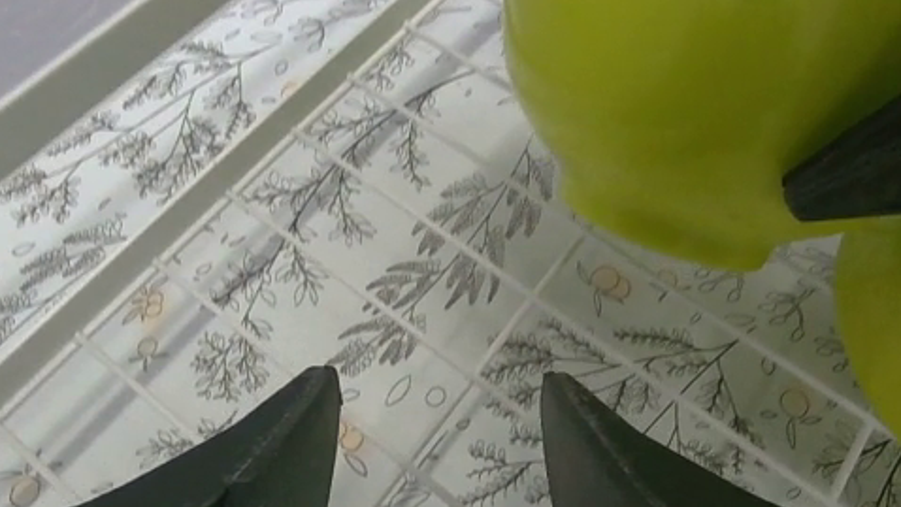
* **estimated depth of the lime-green bowl located at (688, 55):** 12.4 centimetres.
* **estimated depth of the dish rack located at (311, 181):** 25.7 centimetres.
* **lateral move to align with the lime-green bowl located at (688, 55):** 4.2 centimetres right.
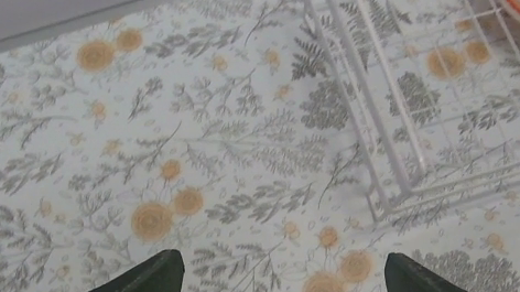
* **estimated depth of the dish rack located at (465, 100):** 46.7 centimetres.
* **lateral move to align with the dish rack located at (465, 100):** 19.4 centimetres right.
